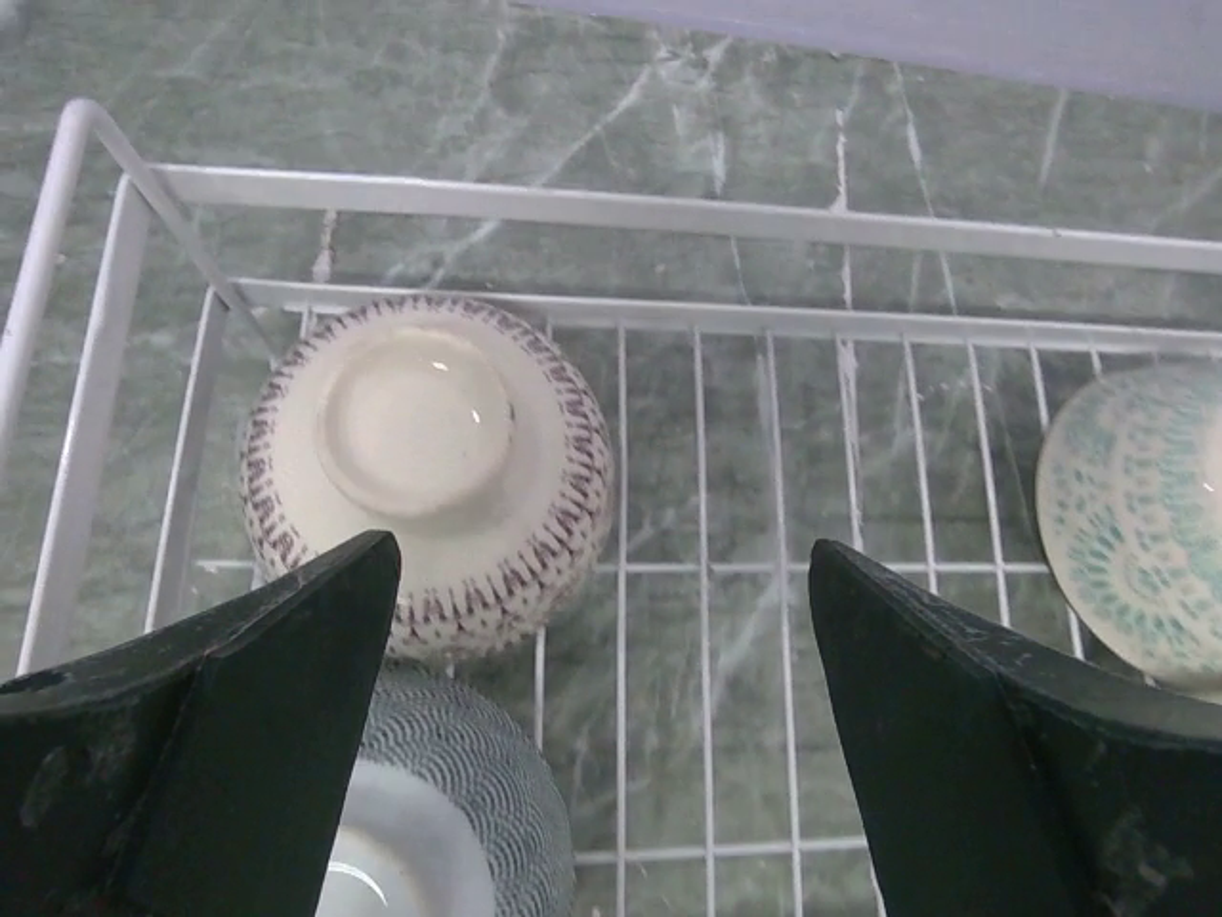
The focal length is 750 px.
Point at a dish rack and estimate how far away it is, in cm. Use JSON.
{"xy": [149, 191], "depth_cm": 18.3}
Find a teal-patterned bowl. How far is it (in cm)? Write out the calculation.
Position in the image: (1131, 457)
Endpoints: (1129, 373), (1129, 661)
Apparent size = 661 - 373 = 288 px
Real size ≈ 9.9 cm
Distance = focal length * real size / apparent size = 750 * 9.9 / 288 = 25.8 cm
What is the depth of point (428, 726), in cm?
18.7
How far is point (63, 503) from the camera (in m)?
0.16
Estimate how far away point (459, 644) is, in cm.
20.5
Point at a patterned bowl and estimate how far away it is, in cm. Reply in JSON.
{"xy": [430, 421], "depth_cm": 18.1}
